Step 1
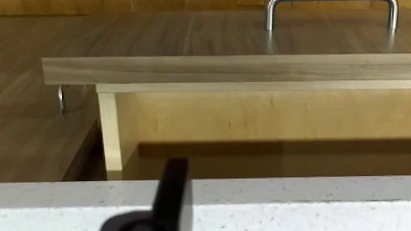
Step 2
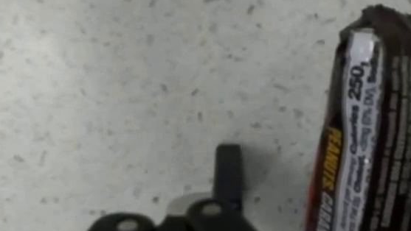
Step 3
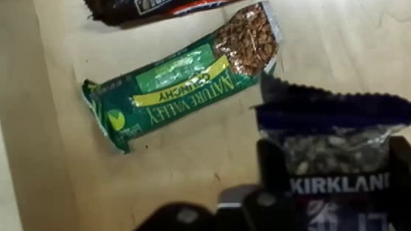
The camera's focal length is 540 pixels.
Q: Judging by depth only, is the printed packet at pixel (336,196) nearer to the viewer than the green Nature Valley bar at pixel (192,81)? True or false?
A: true
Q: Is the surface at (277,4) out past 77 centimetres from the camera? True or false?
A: false
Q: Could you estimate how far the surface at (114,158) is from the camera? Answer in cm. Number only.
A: 38.4
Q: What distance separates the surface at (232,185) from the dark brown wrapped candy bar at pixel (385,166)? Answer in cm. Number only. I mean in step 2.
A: 4.0
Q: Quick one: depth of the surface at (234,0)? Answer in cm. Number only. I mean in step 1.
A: 115.7
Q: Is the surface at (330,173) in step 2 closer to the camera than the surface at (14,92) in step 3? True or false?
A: true
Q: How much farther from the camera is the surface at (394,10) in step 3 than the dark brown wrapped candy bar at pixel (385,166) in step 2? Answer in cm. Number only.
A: 22.5
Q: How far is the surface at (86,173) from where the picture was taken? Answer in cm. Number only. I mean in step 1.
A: 48.7
